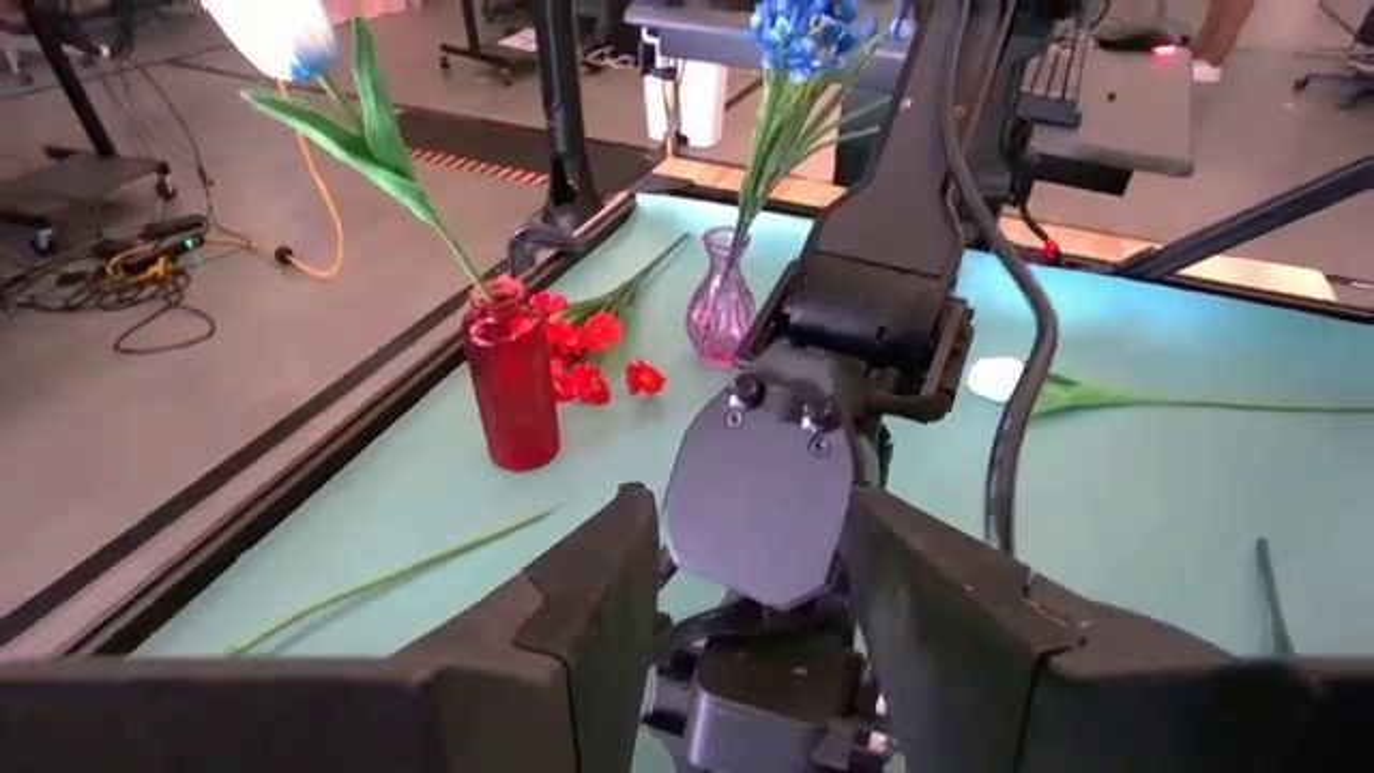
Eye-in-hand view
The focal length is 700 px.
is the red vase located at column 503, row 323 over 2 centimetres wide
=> yep
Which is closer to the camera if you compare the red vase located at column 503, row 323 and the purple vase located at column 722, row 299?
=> the red vase
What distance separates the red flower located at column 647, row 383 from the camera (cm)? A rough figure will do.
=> 54 centimetres
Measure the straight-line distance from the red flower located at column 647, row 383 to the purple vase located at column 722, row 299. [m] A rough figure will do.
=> 0.09 metres
